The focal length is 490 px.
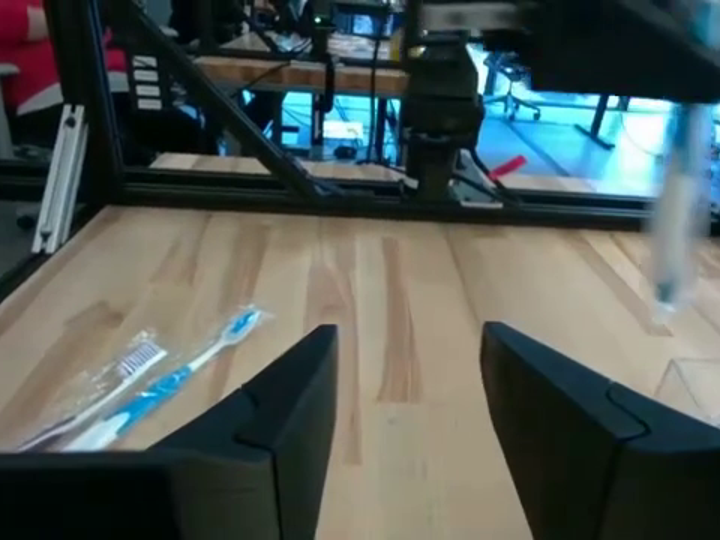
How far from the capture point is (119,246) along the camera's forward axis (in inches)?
17.99

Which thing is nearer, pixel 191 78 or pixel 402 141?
pixel 191 78

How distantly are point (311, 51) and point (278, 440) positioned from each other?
1591 millimetres

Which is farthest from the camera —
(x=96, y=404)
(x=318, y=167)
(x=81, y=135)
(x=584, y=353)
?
(x=318, y=167)

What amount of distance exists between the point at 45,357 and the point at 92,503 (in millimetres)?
349

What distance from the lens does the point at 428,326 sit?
386 millimetres

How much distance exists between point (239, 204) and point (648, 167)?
350.9 cm

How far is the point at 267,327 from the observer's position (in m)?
0.371

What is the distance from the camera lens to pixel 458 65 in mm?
476

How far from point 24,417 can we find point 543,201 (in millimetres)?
544

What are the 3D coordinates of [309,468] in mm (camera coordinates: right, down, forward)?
(-8, 30, 75)

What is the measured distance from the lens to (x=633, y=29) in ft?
0.569

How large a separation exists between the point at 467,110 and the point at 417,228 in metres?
0.133

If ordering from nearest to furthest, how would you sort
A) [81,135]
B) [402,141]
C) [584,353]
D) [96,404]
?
[96,404] → [584,353] → [81,135] → [402,141]

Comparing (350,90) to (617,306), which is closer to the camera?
(617,306)

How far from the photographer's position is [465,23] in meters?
0.202

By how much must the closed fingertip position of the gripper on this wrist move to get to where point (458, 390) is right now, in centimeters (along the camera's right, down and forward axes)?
(5.3, 6.3, 21.8)

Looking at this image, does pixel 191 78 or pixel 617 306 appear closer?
pixel 617 306

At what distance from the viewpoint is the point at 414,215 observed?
0.548 m

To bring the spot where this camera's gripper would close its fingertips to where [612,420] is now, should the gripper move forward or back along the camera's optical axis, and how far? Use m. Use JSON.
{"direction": "back", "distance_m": 0.045}

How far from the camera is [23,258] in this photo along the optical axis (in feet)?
1.396

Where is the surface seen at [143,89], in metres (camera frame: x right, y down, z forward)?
(-0.639, -0.535, 1.450)

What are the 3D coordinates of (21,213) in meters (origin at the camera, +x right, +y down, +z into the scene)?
(-0.342, -0.057, 0.500)

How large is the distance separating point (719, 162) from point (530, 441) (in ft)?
13.654

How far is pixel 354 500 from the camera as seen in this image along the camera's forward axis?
0.253 meters

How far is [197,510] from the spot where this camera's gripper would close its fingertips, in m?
0.077

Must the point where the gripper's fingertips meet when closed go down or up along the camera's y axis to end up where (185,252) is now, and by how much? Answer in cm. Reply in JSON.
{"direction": "up", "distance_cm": 3.4}
